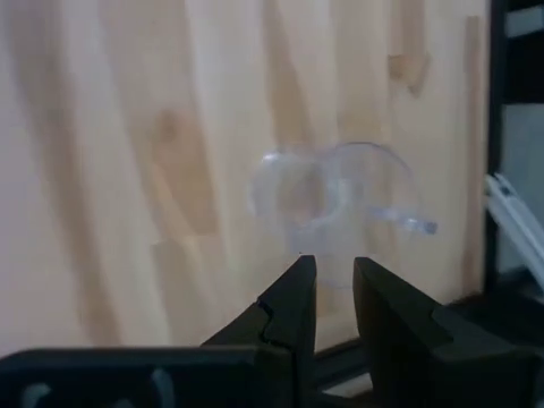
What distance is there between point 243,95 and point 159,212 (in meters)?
0.09

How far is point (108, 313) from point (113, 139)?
9.9 centimetres

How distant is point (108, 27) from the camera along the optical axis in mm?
193

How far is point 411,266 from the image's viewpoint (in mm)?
295

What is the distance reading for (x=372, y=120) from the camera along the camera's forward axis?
0.844ft

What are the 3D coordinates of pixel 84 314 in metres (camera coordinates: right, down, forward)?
(-0.105, 0.062, 0.213)

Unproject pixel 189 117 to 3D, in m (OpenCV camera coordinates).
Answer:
(-0.046, -0.049, 0.214)

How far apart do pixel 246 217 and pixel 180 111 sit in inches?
2.92

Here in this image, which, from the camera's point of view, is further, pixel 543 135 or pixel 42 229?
pixel 543 135

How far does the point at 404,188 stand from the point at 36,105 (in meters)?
0.24

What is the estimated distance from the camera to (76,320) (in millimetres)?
212

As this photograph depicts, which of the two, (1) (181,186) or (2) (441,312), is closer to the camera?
(2) (441,312)

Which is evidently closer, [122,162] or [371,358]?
[371,358]

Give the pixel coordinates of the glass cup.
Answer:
(328,204)

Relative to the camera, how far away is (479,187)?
0.31 m

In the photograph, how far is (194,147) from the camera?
0.22 meters

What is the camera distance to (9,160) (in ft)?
0.62

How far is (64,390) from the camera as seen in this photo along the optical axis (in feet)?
0.12
